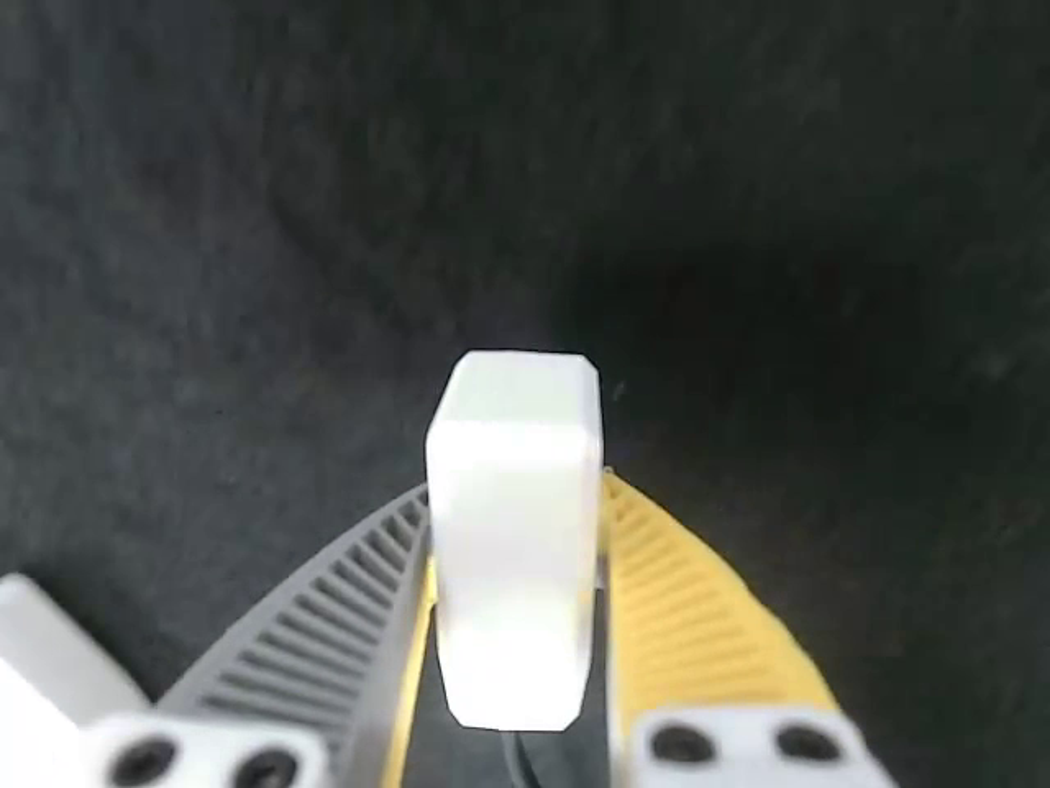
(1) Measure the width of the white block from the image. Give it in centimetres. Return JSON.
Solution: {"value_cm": 2.4}
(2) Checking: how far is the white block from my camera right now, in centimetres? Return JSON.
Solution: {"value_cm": 10.2}
